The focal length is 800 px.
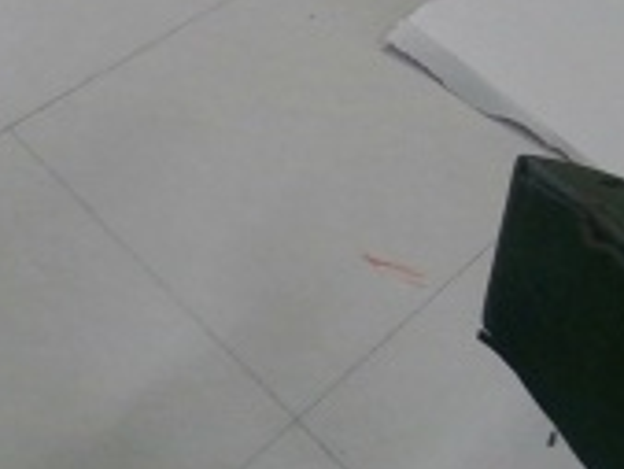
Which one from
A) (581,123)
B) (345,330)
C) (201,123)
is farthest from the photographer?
(581,123)

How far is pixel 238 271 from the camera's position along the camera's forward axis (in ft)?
0.55

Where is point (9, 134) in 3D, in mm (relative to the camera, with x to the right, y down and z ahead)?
(-69, -23, 174)

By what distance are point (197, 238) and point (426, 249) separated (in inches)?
1.94

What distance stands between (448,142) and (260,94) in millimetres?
45

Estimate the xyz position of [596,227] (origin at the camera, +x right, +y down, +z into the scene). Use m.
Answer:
(0.024, 0.000, 0.078)

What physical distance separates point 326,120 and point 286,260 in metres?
0.04

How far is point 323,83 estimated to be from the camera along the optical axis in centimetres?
20.2

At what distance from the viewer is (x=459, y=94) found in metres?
0.21

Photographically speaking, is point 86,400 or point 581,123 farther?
point 581,123

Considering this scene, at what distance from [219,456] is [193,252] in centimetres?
4.4

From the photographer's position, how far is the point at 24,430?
13.8 centimetres

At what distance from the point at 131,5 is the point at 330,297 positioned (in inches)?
3.74

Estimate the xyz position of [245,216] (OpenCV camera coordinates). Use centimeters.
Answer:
(-1.5, -0.4, 17.5)

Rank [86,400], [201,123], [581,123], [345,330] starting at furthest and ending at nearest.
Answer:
[581,123], [201,123], [345,330], [86,400]

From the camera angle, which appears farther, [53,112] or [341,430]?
[53,112]

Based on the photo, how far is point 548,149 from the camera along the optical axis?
20.4 cm

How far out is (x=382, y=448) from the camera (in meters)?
0.15

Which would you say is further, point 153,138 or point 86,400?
point 153,138

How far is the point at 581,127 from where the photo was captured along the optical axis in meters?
0.21

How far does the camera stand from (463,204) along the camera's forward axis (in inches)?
7.45

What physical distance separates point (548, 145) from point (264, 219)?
2.84 inches

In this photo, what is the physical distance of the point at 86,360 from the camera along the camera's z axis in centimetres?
14.8
